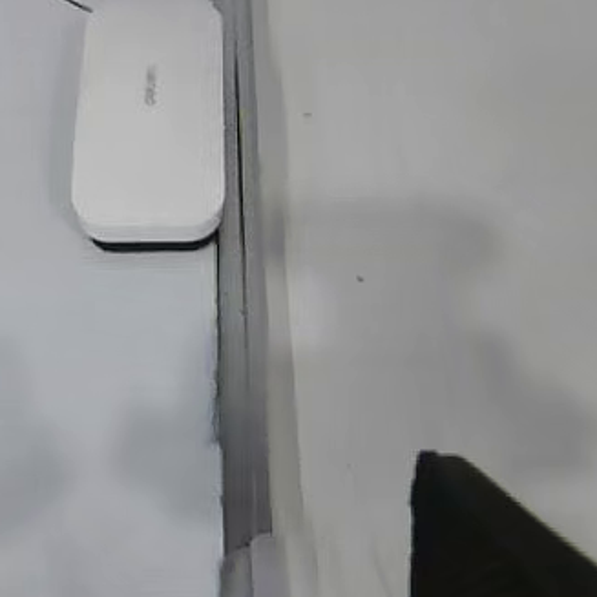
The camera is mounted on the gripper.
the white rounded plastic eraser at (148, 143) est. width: 60mm.
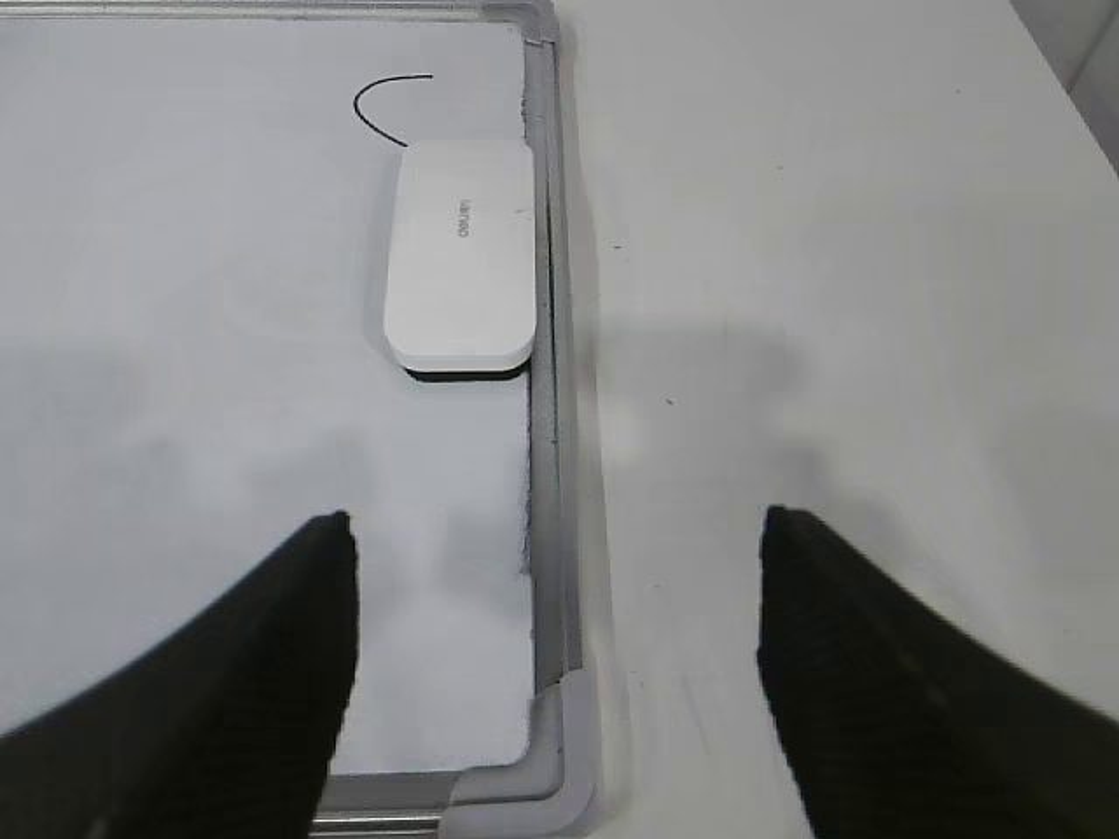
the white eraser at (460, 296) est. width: 60mm.
